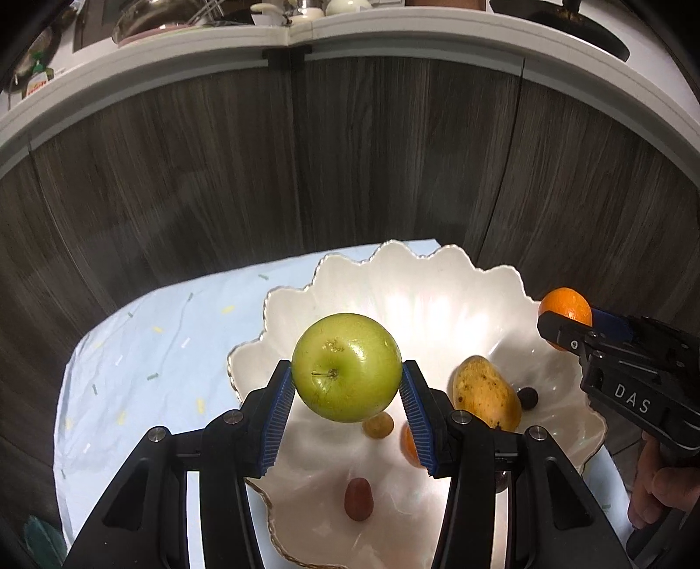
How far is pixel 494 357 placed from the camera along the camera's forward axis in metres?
0.23

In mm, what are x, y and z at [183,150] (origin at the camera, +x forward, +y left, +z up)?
(300, 242, 216)

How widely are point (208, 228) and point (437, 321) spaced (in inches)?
15.35

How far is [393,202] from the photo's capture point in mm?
415

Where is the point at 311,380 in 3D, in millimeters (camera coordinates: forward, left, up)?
(99, 14, -32)

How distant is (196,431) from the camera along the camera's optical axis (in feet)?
0.23

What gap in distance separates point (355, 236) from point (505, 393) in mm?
407

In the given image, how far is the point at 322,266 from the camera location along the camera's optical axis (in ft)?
0.77

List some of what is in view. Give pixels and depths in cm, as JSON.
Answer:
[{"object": "reddish grape", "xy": [358, 499], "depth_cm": 13.7}, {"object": "small dark fruit", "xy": [527, 397], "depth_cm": 18.4}, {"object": "small yellowish round fruit", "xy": [379, 426], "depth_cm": 17.9}, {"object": "green apple", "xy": [347, 367], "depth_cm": 9.7}, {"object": "scalloped white bowl", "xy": [442, 280], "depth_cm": 25.3}, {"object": "pale blue cloth", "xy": [145, 346], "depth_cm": 23.7}]

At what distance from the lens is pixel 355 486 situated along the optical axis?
147 mm

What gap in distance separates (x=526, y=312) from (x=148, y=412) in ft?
1.23

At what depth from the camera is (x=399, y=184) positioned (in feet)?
1.27

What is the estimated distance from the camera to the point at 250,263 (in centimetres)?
53.1

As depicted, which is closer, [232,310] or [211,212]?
[232,310]

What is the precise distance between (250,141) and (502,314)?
456 mm

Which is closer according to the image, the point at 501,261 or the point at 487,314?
the point at 487,314

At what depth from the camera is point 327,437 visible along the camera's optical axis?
7.21 inches

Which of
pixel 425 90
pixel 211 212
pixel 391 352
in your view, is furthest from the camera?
pixel 211 212
